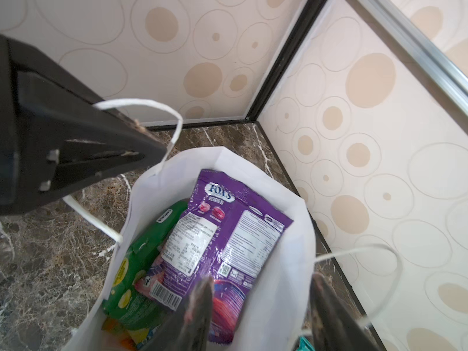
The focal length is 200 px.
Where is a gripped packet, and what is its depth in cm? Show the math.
Location: (228, 229)
Edge pixels: (173, 231), (255, 278)
Apparent size = √((255 - 173)² + (278 - 231)²) = 95 px
Real size ≈ 11.4 cm
Distance from the camera = focal length × real size / apparent size = 200 × 11.4 / 95 = 24.0 cm
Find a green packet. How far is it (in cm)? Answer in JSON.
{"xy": [127, 306], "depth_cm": 20.9}
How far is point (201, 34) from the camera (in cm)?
41.5
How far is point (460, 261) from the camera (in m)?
0.38
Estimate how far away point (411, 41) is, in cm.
34.8
